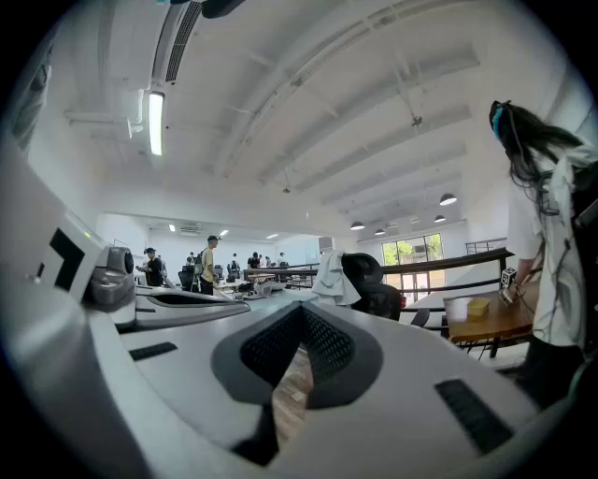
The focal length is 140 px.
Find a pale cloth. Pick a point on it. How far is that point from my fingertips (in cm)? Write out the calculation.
Where the fingertips would meet: at (292, 300), depth ≈ 10.7 cm
Pale cloth: at (332, 278), depth ≈ 66.6 cm
Forward = object depth - fingertip depth = 66.6 - 10.7 = 55.9 cm
Right of the fingertips ≈ 16.0 cm
Down from the fingertips ≈ 16.4 cm
Distance = sqrt(forward^2 + right^2 + down^2) = sqrt(55.9^2 + 16.0^2 + 16.4^2) = 60.4 cm
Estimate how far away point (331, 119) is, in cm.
248.0
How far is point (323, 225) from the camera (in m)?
6.508
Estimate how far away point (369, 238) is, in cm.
687.2
